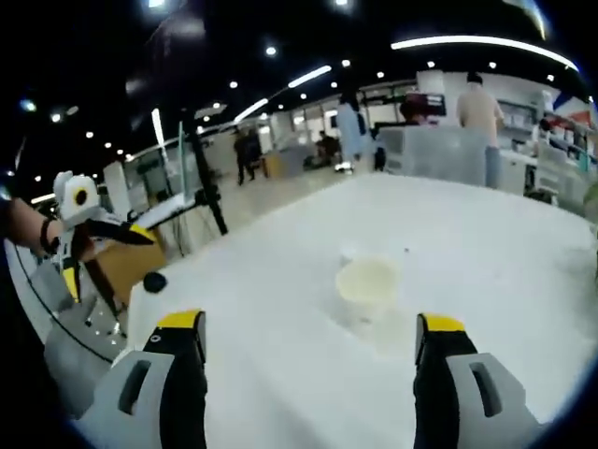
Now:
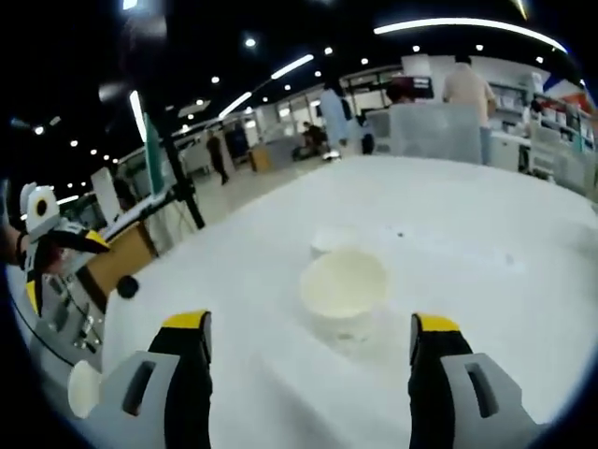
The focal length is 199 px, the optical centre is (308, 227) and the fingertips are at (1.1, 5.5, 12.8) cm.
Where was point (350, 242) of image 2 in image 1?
[366, 253]
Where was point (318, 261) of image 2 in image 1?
[345, 268]
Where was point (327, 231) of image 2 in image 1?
[343, 243]
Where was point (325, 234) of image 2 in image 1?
[342, 245]
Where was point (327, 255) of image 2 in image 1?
[351, 264]
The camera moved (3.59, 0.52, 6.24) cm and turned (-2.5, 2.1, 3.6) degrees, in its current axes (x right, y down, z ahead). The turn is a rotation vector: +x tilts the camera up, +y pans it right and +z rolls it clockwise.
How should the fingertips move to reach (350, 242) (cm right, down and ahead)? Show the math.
Match in image 1: (366, 253)
Lens distortion: too large to triangulate
Depth ≈ 19.3 cm
Right of the camera = (x - centre x) · depth / focal length = (350 - 308) · 19.3 / 199 = 4.1 cm
Down from the camera = (y - centre y) · depth / focal length = (242 - 227) · 19.3 / 199 = 1.5 cm
Offset = (right, down, depth) - fingertips = (4.1, 1.5, 19.3) - (1.1, 5.5, 12.8) = (3.0, -4.0, 6.5) cm
Between the fingers? no
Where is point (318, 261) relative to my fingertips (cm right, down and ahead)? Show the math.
Match in image 1: (345, 268)
Lens distortion: too large to triangulate
Depth ≈ 17.9 cm
Right of the camera = (x - centre x) · depth / focal length = (318 - 308) · 17.9 / 199 = 0.9 cm
Down from the camera = (y - centre y) · depth / focal length = (261 - 227) · 17.9 / 199 = 3.1 cm
Offset = (right, down, depth) - fingertips = (0.9, 3.1, 17.9) - (1.1, 5.5, 12.8) = (-0.2, -2.4, 5.1) cm
Between the fingers? no
